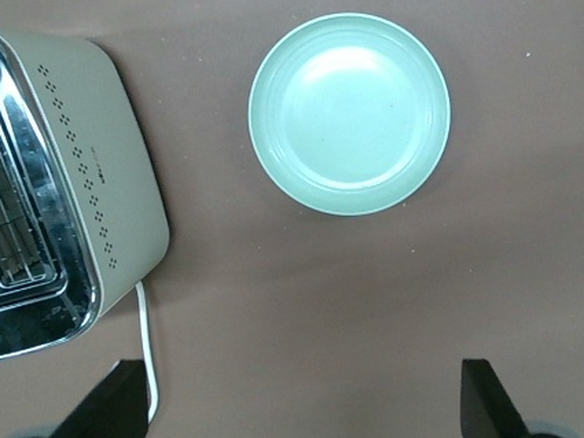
Input: With pixel x increasing to the right, is the image centre's x minus the toaster's x-coordinate positive or negative?
Output: positive
Input: Which side, left or right, should the arm veer to deliberately nudge the toaster?
Output: left
